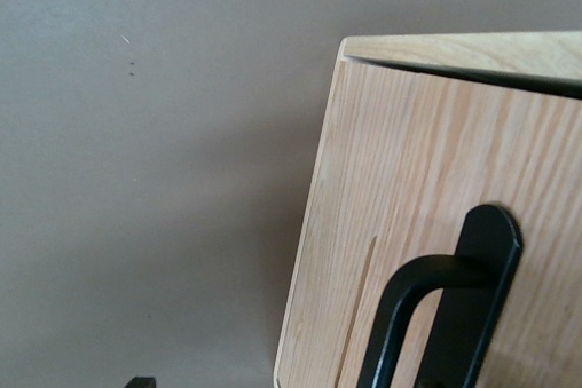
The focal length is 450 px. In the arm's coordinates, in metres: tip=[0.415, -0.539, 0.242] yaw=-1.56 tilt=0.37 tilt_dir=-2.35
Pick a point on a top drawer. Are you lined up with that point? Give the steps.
Top drawer: pixel (543, 238)
Going straight down, the gripper lands at: (226, 173)
Error right in the picture ≈ 0.075 m
Error up in the picture ≈ 0.056 m (measured in the arm's xy plane; from this camera angle, the point appears below the landing spot)
Picture right, in the arm's axes = (cos(yaw), sin(yaw)) = (cos(-1.56), sin(-1.56)) = (0.011, -1.000)
Picture up, in the arm's axes = (-sin(yaw), cos(yaw)) = (1.000, 0.011)
Move = error right · picture right + error up · picture up = 0.075 · (0.011, -1.000) + 0.056 · (1.000, 0.011) = (0.057, -0.074) m
New position = tip + move = (0.415, -0.539) + (0.057, -0.074) = (0.472, -0.613) m
Distance to move = √(0.057² + (-0.074)²) = 0.093 m
Lined up (within 0.02 m)? 0.093 ≥ 0.02, so no
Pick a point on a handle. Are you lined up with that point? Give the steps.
Handle: pixel (390, 364)
Going straight down, the gripper lands at: (226, 173)
Error right in the picture ≈ 0.033 m
Error up in the picture ≈ 0.010 m (measured in the arm's xy plane; from this camera angle, the point appears below the landing spot)
Picture right, in the arm's axes = (cos(yaw), sin(yaw)) = (cos(-1.56), sin(-1.56)) = (0.011, -1.000)
Picture up, in the arm's axes = (-sin(yaw), cos(yaw)) = (1.000, 0.011)
Move = error right · picture right + error up · picture up = 0.033 · (0.011, -1.000) + 0.010 · (1.000, 0.011) = (0.010, -0.033) m
New position = tip + move = (0.415, -0.539) + (0.010, -0.033) = (0.425, -0.572) m
Distance to move = √(0.010² + (-0.033)²) = 0.034 m
Lined up (within 0.02 m)? 0.034 ≥ 0.02, so no
